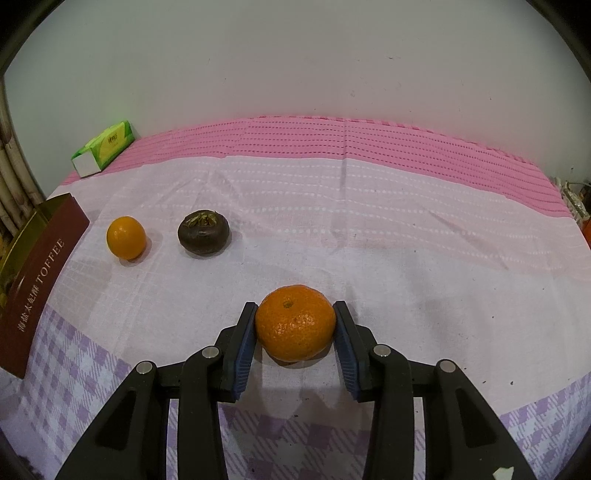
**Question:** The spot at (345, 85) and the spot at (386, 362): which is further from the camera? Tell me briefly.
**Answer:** The spot at (345, 85), by depth.

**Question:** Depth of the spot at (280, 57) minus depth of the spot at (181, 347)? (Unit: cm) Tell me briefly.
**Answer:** Close to 14 cm.

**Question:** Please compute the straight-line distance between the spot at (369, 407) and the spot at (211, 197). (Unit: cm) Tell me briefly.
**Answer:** Looks like 21 cm.

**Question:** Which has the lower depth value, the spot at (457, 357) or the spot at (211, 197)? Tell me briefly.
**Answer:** The spot at (457, 357) is nearer the lens.

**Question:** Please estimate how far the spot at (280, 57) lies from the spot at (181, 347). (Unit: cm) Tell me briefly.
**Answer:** Roughly 39 cm.

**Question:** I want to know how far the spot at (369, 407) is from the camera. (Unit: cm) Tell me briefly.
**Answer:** 9 cm or so.

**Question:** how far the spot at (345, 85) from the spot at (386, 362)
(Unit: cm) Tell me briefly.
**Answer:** About 37 cm, straight-line.

